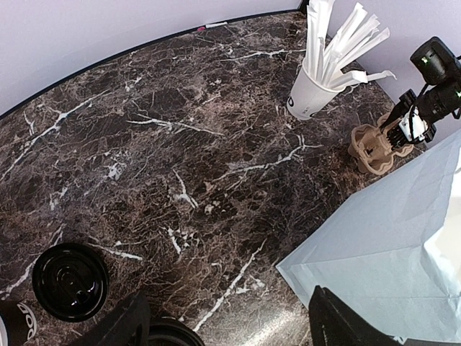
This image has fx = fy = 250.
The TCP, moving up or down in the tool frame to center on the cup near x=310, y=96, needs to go 47 millimeters up.
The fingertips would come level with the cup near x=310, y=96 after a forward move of 361 millimeters.
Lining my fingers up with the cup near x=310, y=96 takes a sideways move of 145 millimeters right.
